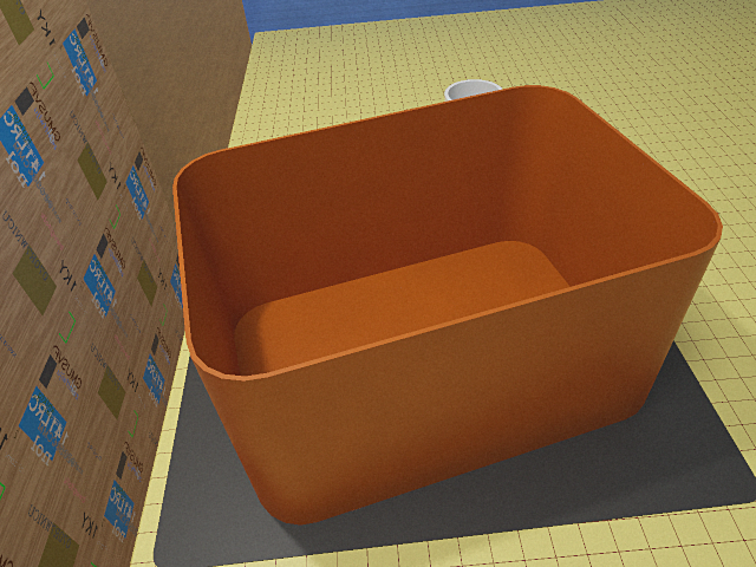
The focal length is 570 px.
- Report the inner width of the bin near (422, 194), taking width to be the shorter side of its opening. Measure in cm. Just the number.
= 22.0
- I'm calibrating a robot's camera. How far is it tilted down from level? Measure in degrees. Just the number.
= 45
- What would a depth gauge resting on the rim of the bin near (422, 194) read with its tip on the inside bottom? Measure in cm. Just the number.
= 16.9
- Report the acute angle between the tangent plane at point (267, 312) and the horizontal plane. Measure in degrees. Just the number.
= 0
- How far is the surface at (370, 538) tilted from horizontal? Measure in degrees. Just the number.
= 0
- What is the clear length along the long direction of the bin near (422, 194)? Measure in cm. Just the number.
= 31.4
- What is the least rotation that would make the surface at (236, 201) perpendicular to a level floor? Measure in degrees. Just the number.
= 0
